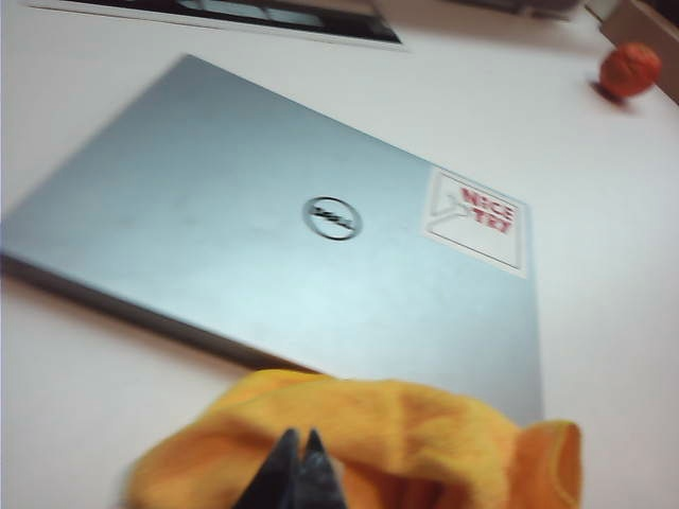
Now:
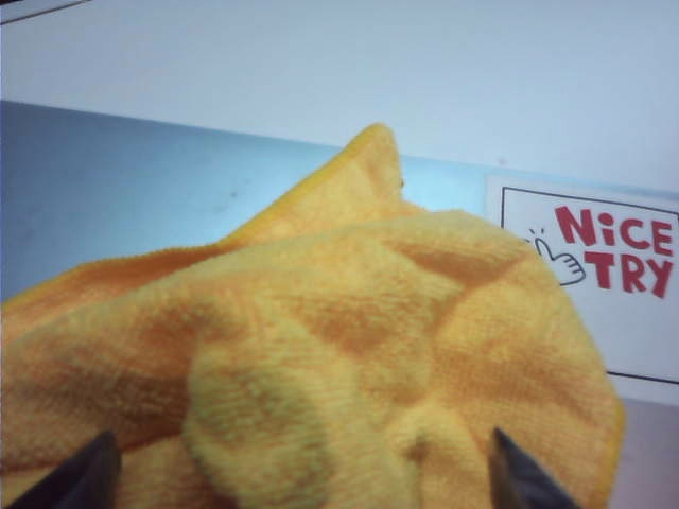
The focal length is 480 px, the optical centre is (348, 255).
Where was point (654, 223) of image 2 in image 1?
[504, 206]
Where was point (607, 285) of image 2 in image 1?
[479, 221]
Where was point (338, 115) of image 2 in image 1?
[354, 124]
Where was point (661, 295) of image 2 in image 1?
[502, 232]
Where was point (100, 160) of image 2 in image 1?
[238, 96]
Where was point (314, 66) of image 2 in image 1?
[344, 99]
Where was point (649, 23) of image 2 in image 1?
[520, 137]
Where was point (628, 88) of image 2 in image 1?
[503, 160]
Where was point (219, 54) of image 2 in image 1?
[292, 77]
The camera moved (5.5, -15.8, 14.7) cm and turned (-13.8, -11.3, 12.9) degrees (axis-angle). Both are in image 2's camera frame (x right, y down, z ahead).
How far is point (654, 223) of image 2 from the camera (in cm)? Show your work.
Same point in image 1: (504, 206)
Lens distortion: small
Without the rotation = (504, 206) rotated by (13.8, 11.3, -12.9) degrees = (600, 22)
Disparity in y = 22 - 223 = -201 px
Pixels from centre = 22 - 255 = -233 px
Depth = (focal length × move down - pixels from centre × move ahead) / disparity = (480 × (-15.8) - (-233) × 14.7) / (-201) = (-7584 - (-3425.1)) / (-201) = -4158.9 / (-201) = 20.7 cm
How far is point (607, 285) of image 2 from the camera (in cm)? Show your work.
Same point in image 1: (479, 221)
Lens distortion: small
Without the rotation = (479, 221) rotated by (13.8, 11.3, -12.9) degrees = (572, 48)
Disparity in y = 48 - 285 = -237 px
Pixels from centre = 48 - 255 = -207 px
Depth = (focal length × move down - pixels from centre × move ahead) / disparity = (480 × (-15.8) - (-207) × 14.7) / (-237) = (-7584 - (-3042.9)) / (-237) = -4541.1 / (-237) = 19.2 cm
